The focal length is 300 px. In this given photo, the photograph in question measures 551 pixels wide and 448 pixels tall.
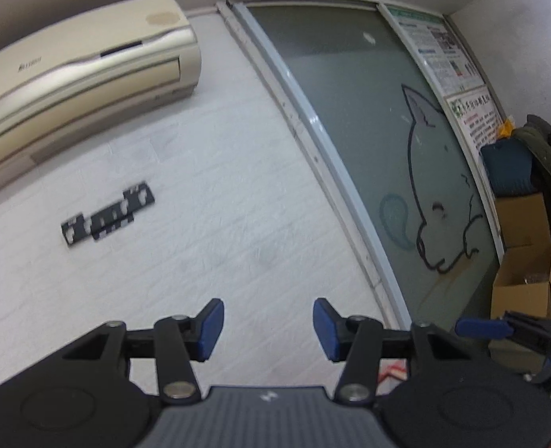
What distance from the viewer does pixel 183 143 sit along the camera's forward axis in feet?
2.41

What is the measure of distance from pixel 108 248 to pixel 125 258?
0.159ft

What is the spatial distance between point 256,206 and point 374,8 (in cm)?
135.0

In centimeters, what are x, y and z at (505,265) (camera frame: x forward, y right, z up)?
(125.9, 126.5, -21.1)

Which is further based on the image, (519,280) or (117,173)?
(519,280)

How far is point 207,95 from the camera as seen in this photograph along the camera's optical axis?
78.5 centimetres

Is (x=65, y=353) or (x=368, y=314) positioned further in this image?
(x=368, y=314)

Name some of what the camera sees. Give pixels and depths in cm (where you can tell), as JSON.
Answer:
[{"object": "frosted glass door", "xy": [385, 157]}, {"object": "beige air conditioner", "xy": [67, 86], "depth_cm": 46.3}, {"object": "black bracket", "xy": [109, 219], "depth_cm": 62.4}]

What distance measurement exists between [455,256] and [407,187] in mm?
412

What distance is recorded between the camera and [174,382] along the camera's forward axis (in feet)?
0.20

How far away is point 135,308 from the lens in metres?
0.62

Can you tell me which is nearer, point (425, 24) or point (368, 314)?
point (368, 314)

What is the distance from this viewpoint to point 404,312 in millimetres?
919

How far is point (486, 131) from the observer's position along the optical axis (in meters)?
1.47

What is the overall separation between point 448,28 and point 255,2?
1744mm

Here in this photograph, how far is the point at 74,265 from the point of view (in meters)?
0.57

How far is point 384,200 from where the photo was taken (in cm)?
97.6

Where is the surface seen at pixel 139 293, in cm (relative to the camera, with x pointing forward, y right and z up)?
(62.9, -31.8, -16.2)
